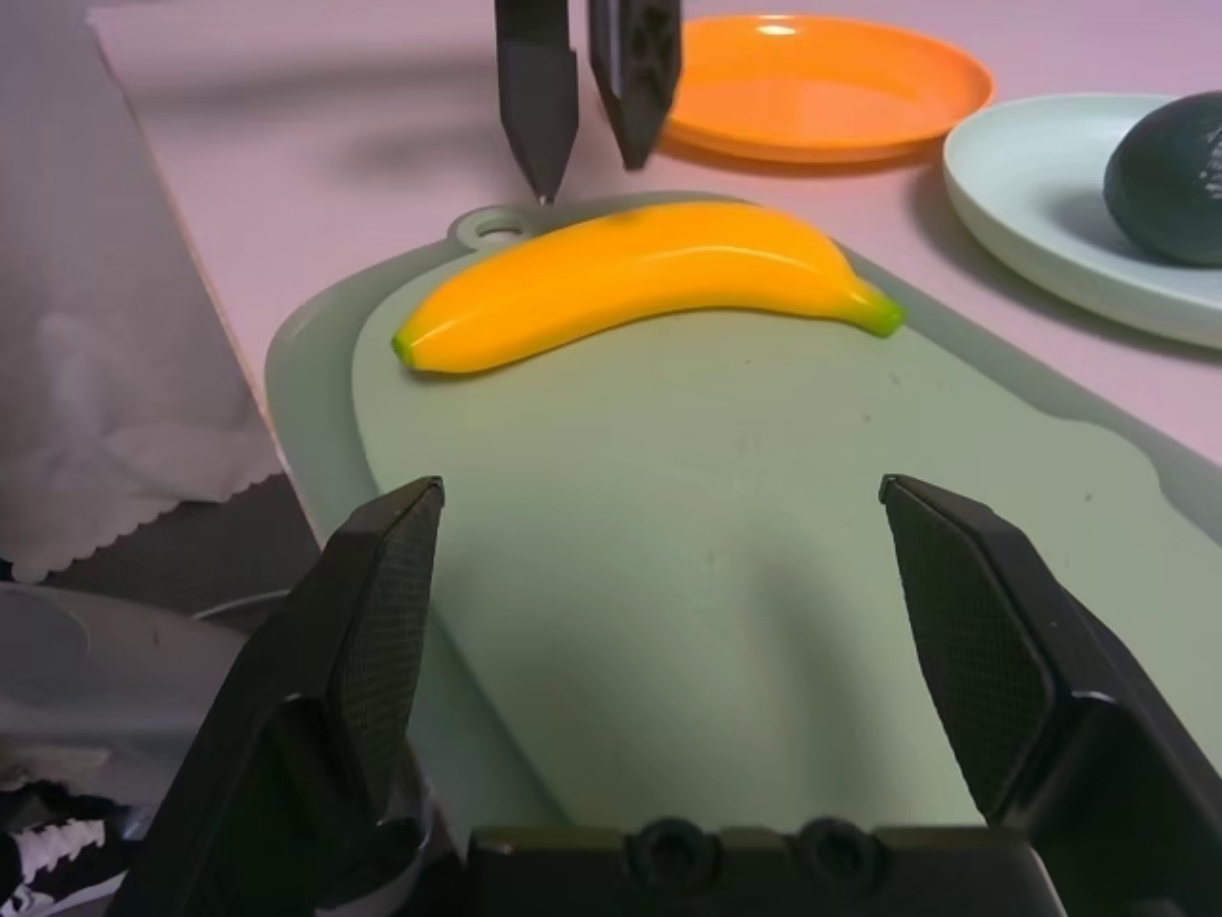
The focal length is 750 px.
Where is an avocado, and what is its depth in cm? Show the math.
Pixel: (1165, 170)
Opposite edges: (1162, 107), (1162, 255)
Size in pixels = 255 - 107 = 148 px
Actual size: about 4.8 cm
Distance = focal length * actual size / size in pixels = 750 * 4.8 / 148 = 24.3 cm
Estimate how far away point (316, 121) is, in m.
0.387
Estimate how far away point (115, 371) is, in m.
1.069
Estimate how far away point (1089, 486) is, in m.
0.202
